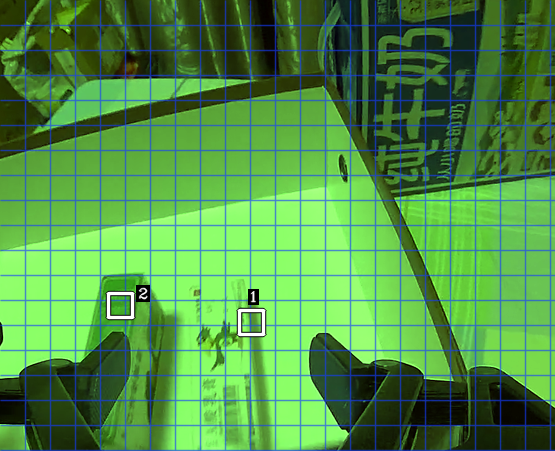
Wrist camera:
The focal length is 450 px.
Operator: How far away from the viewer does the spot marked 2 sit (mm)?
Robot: 270
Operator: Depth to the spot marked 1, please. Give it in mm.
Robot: 318
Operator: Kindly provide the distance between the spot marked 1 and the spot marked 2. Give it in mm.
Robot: 95
